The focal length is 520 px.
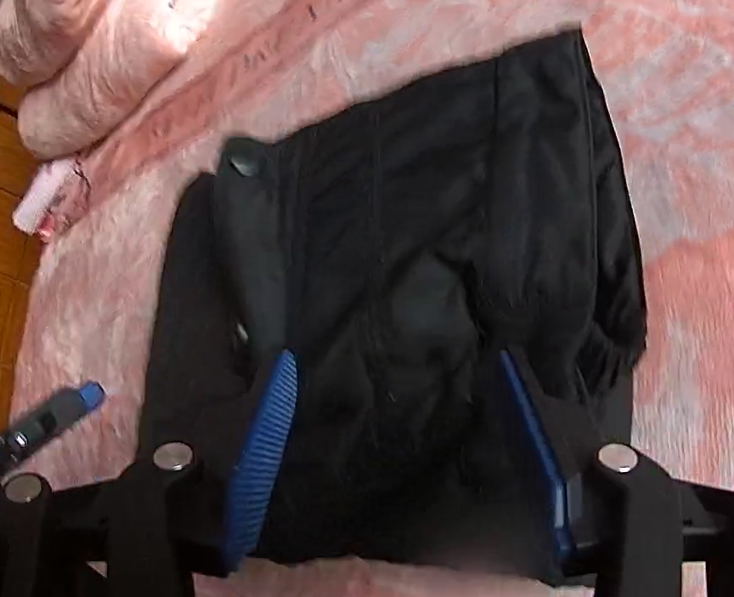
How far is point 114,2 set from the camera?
0.694 metres

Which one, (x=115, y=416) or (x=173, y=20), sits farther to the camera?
(x=173, y=20)

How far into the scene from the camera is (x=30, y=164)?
2103 mm

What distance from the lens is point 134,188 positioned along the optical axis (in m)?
0.694

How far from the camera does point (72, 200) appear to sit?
39.04 inches

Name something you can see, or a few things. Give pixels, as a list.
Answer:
- pants (435, 201)

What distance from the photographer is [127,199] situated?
698 millimetres

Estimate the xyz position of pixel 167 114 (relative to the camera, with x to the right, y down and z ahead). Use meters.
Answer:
(-0.298, -0.263, 0.697)

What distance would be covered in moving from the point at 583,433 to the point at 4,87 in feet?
9.470

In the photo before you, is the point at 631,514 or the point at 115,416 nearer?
the point at 631,514

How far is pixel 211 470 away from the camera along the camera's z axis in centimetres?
8.2

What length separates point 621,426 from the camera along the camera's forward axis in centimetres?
18.2

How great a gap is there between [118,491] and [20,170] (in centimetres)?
264.7

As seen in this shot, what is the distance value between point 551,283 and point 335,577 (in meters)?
0.193

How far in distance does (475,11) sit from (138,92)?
26.95 inches

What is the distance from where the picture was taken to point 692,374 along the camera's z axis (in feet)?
0.577

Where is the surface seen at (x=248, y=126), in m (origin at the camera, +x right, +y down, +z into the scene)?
(-0.120, -0.169, 0.494)

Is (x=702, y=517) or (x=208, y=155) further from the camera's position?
(x=208, y=155)
